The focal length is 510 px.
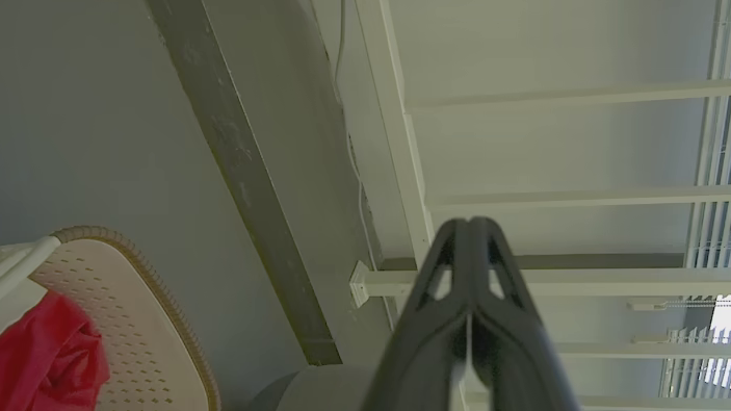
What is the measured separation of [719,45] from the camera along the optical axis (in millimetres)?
746

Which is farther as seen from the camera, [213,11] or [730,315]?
[730,315]

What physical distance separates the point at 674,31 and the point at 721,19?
103mm

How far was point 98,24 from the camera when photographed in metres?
0.599

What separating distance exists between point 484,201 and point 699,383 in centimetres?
68.9

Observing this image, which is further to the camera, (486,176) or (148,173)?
(486,176)

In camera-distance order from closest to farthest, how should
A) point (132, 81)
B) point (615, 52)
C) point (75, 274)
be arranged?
1. point (75, 274)
2. point (132, 81)
3. point (615, 52)

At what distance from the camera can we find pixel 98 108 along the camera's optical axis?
1.950 ft

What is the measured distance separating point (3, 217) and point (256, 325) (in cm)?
42.8

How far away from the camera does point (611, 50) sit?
884mm

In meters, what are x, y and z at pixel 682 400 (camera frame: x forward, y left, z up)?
(1.053, -0.723, -0.449)

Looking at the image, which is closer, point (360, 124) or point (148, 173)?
point (148, 173)

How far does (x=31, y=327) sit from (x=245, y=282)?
0.412m

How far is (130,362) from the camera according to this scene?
1.764 feet

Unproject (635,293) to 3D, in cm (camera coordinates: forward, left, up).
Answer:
(89.6, -51.2, -16.9)

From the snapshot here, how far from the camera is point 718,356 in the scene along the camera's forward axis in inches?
37.27

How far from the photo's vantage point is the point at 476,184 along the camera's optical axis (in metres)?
1.127

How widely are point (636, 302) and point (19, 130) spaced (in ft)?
3.442

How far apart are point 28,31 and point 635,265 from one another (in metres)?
1.162

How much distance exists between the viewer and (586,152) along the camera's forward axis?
3.322ft

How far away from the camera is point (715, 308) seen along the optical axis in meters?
0.956

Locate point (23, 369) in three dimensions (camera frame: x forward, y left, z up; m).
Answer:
(0.411, 0.251, -0.122)

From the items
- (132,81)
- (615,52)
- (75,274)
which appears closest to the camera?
(75,274)
